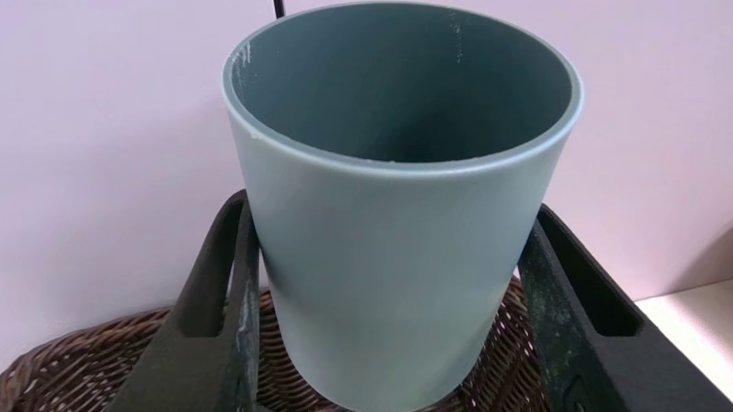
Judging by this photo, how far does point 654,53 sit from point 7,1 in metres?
0.31

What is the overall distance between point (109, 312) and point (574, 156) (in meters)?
0.30

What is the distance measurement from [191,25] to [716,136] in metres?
0.33

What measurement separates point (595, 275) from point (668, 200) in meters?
0.28

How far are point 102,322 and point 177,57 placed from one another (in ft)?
0.56

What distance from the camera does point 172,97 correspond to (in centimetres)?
19.6

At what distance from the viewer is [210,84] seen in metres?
0.20

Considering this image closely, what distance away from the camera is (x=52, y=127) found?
18.9cm

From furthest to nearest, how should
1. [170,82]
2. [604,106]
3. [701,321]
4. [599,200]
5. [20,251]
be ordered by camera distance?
1. [701,321]
2. [599,200]
3. [604,106]
4. [20,251]
5. [170,82]

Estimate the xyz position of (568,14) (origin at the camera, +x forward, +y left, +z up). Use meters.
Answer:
(0.223, -0.099, 0.095)

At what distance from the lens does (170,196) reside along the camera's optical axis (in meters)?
0.22

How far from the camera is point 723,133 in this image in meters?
0.30

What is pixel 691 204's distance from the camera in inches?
13.07

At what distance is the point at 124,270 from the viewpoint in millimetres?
240

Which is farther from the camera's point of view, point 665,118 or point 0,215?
point 665,118

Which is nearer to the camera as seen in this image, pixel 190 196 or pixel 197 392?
pixel 197 392

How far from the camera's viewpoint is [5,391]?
0.22m

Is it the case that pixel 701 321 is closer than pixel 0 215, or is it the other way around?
pixel 0 215

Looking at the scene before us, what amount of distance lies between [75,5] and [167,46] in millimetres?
35

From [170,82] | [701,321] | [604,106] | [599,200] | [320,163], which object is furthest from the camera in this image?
[701,321]

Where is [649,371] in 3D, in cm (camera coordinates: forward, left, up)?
(7.7, -4.9, -2.9)

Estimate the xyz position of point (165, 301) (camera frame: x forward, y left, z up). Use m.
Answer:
(0.259, 0.121, -0.057)

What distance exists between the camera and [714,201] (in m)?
0.34
